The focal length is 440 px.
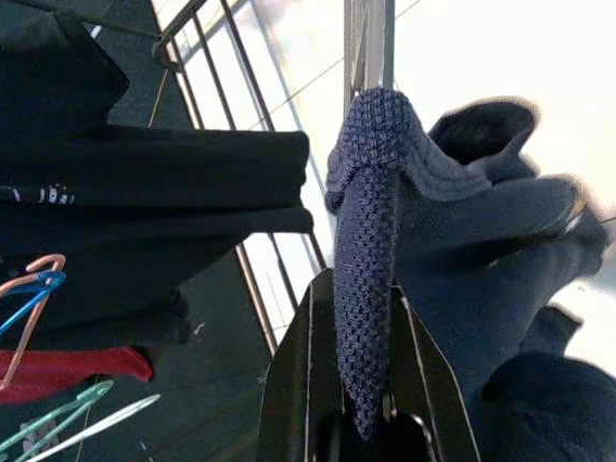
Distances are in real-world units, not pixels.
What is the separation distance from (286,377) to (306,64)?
1071 mm

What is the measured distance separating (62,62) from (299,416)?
0.48m

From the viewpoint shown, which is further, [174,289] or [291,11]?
[291,11]

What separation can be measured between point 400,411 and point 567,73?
0.82m

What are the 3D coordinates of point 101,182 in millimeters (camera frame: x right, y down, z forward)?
(-224, -52, 484)

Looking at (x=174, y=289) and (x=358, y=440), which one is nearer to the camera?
(x=358, y=440)

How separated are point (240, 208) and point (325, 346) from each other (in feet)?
1.73

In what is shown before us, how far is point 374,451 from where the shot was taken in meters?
0.07

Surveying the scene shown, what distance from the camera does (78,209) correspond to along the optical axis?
48.8 cm

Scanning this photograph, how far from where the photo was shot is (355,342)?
6.8 centimetres

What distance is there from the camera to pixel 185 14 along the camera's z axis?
1177 mm

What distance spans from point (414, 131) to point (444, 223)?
5.5cm

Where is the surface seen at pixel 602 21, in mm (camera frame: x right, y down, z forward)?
(455, -324, 676)

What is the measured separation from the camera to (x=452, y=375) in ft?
0.23

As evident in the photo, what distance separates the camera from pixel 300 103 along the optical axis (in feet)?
3.52

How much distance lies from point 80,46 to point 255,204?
0.26 metres

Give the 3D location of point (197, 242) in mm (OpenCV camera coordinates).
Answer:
(-141, 15, 572)

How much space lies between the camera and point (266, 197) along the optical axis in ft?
1.95

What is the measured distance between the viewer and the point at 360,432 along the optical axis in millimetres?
66

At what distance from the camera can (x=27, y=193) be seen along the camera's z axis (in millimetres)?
451

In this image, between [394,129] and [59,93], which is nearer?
[394,129]

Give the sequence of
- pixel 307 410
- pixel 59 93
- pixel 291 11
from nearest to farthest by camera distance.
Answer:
pixel 307 410, pixel 59 93, pixel 291 11

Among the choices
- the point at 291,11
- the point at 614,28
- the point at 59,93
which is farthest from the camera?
the point at 291,11
